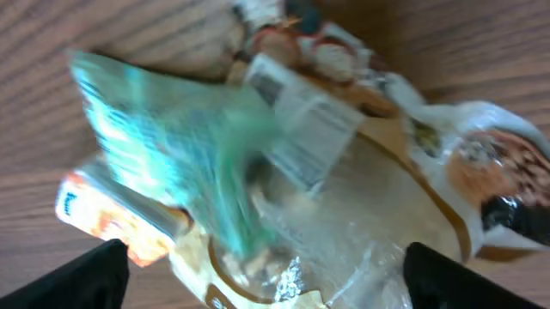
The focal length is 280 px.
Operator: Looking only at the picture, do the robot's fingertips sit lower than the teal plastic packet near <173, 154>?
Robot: yes
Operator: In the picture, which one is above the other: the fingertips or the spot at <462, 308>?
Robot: the fingertips
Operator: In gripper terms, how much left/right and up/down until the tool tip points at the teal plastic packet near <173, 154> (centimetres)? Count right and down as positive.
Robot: (-4.8, -1.5)
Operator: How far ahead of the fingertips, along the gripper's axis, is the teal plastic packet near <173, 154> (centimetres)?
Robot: 5.0
